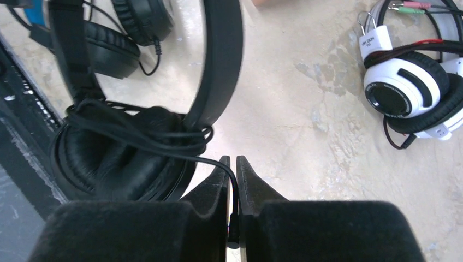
Q: How far forward must the end effector still travel before its fingertips draw level with the white-and-black headset near (412,83)?
A: 0.153 m
Q: Tell me the sideways distance I'd have to cover to line up with the slim all-black headset near (143,15).
A: 0.103 m left
Q: What's the distance from my viewpoint to the slim all-black headset near (143,15)?
A: 0.266 m
Q: The white-and-black headset near (412,83): left or right of the hand?
A: right
